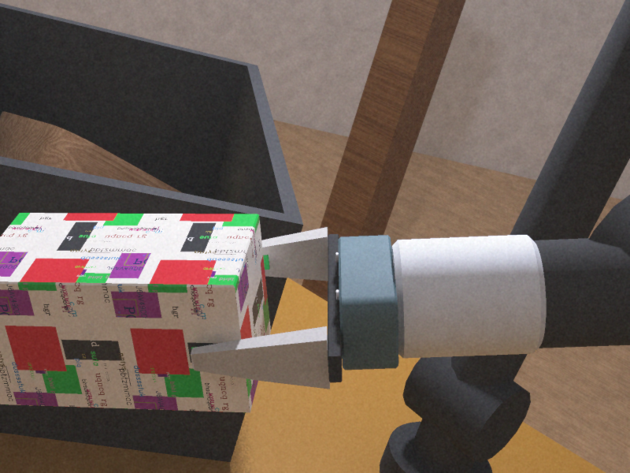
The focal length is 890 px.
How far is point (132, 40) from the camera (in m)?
0.946
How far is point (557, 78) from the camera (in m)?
4.161
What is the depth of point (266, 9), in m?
3.837
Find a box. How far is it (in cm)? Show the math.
Pixel: (127, 308)
Edge pixels: (134, 409), (135, 214)
Size in the image = sqrt((135 - 134)**2 + (409 - 214)**2) = 195 px
Actual size ~ 9.8 cm
Distance = focal length * actual size / size in the image = 890 * 9.8 / 195 = 44.7 cm
